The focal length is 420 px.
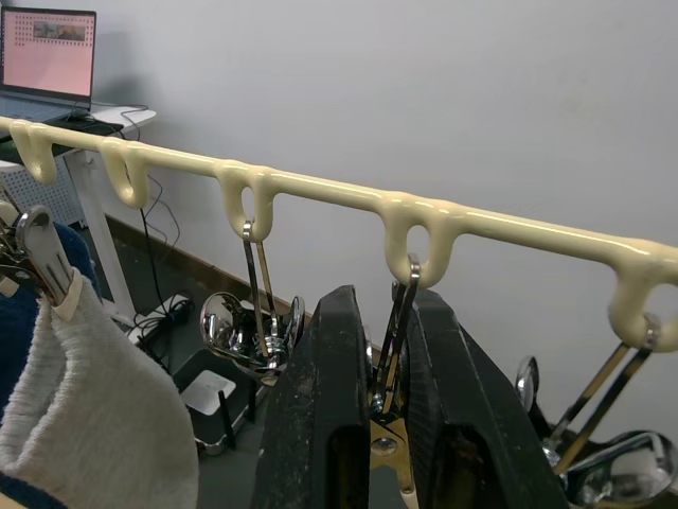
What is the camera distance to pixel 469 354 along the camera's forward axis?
71 mm

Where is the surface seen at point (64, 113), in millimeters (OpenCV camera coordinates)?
(-649, -319, 950)

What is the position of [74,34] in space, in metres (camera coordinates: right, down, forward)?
(-0.626, -0.507, 0.952)

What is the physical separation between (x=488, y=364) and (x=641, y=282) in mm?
36

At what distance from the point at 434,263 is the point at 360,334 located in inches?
0.89

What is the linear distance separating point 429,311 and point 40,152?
0.436ft

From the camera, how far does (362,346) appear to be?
7.3 centimetres

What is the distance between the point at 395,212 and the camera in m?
0.085

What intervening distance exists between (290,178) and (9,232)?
9.0 centimetres

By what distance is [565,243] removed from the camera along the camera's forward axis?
3.12 inches

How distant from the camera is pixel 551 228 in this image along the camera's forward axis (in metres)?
0.080

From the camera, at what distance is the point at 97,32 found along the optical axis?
1066 mm

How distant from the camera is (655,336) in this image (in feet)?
0.272

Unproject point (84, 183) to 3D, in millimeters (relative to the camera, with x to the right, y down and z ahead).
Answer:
(-592, -152, 937)

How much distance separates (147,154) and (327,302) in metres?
0.069

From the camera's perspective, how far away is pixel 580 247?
79 millimetres

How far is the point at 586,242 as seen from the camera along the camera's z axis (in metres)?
0.079
